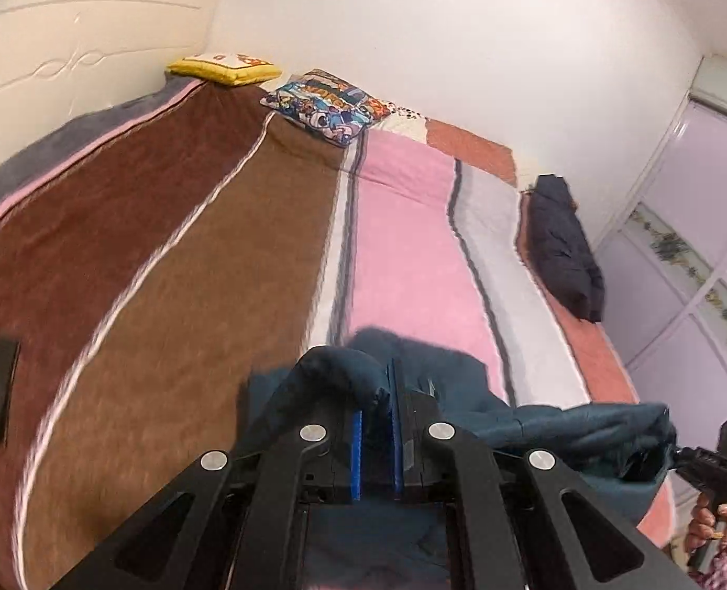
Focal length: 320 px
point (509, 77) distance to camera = 115.1 cm
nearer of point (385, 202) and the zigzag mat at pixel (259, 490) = not visible
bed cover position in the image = (405, 262)
